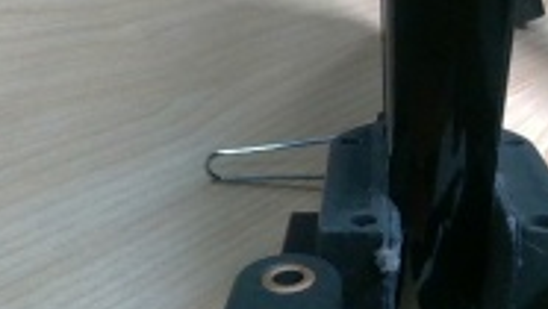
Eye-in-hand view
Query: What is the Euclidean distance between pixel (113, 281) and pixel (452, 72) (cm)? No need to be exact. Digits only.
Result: 17
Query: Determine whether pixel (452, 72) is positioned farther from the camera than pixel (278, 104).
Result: nope
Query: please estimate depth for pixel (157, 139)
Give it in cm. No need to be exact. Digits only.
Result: 28
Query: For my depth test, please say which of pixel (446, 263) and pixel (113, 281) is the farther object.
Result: pixel (113, 281)
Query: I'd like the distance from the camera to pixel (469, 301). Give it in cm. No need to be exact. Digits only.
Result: 9
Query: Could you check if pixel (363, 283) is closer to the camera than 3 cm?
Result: nope
